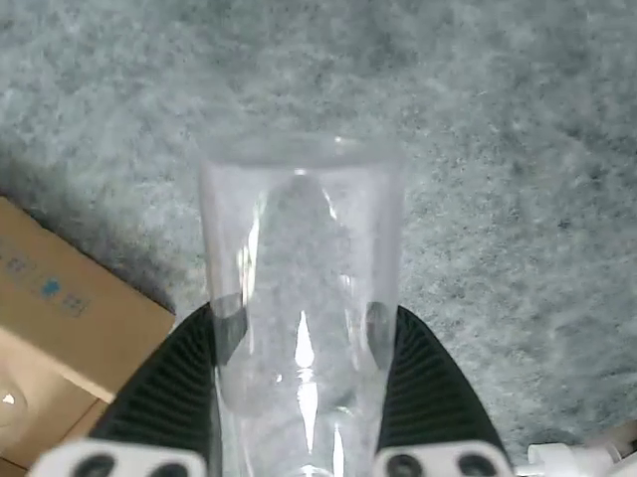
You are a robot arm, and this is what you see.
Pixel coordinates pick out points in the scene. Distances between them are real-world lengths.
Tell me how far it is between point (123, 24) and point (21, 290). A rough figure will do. Looks like 11 centimetres.
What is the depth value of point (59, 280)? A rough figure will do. Looks like 18 centimetres.
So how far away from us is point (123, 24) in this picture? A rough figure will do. 16 centimetres, roughly.
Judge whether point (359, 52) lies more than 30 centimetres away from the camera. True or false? false
